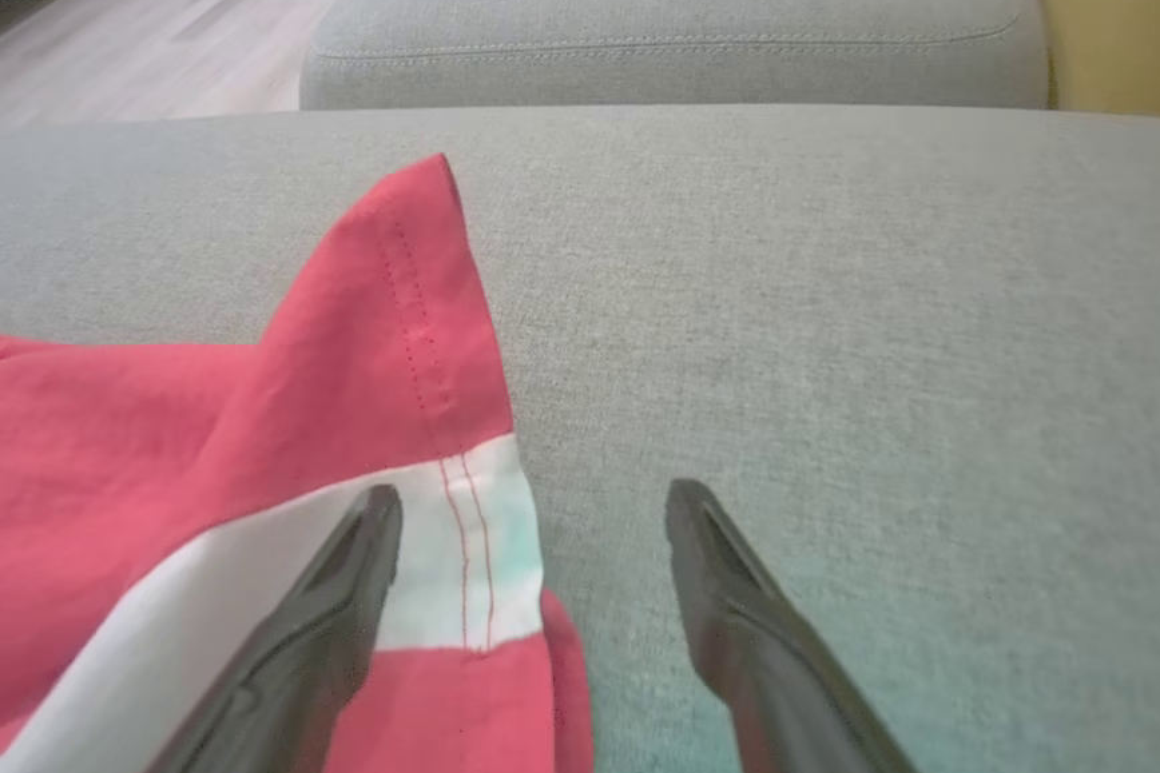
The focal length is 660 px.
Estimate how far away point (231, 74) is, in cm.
138.8
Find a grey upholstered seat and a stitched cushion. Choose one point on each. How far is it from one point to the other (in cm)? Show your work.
Grey upholstered seat: at (937, 317), depth ≈ 18.7 cm
Stitched cushion: at (671, 39), depth ≈ 43.2 cm
Offset in the image plane ≈ 23.7 cm
Depth offset = 43.2 - 18.7 = 24.5 cm
Straight-line distance = √(offset in the image plane² + depth offset²) = √(23.7² + 24.5²) = 34.1 cm
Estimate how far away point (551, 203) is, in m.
0.255
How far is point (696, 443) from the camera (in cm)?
17.3
